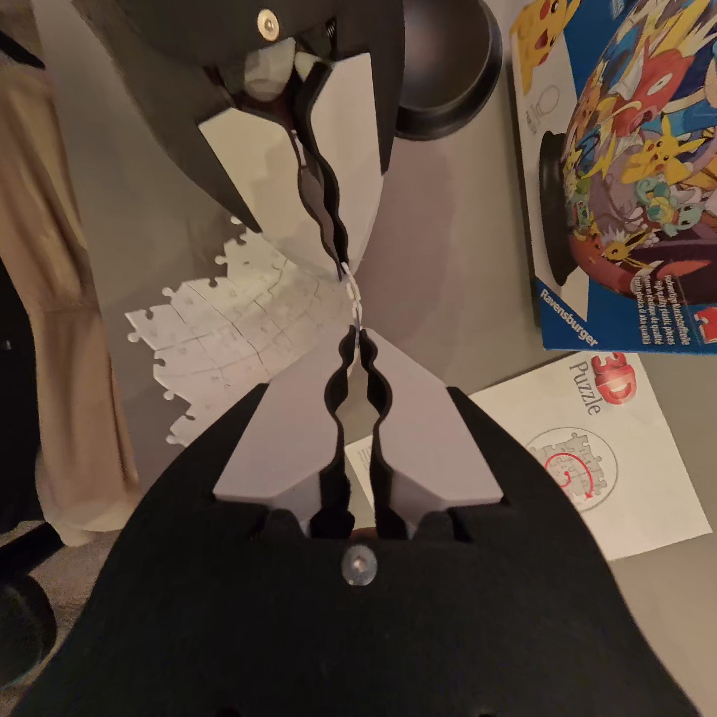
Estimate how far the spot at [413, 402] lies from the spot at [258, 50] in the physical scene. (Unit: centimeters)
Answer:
12.3
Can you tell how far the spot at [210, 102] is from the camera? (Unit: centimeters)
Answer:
9.5
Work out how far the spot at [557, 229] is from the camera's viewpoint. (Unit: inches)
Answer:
6.6
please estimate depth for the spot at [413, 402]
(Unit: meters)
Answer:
0.089
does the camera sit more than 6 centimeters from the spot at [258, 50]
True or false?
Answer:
true
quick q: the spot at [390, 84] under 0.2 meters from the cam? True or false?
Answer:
true
